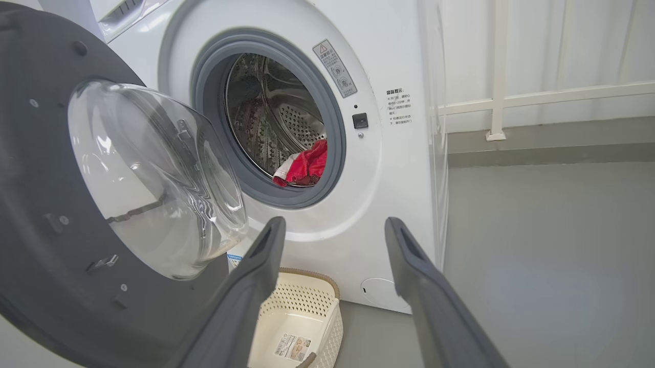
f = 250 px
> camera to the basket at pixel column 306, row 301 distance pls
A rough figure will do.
About 59 cm.
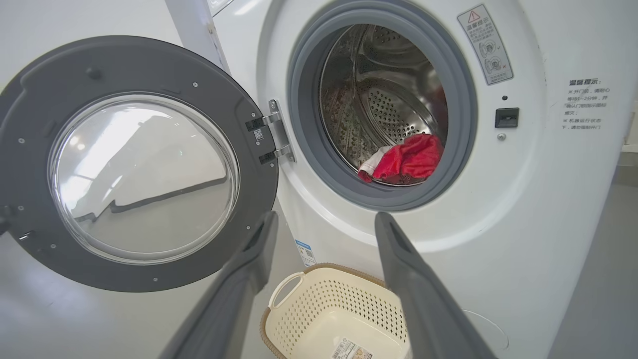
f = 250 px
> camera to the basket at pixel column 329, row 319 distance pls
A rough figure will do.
About 57 cm.
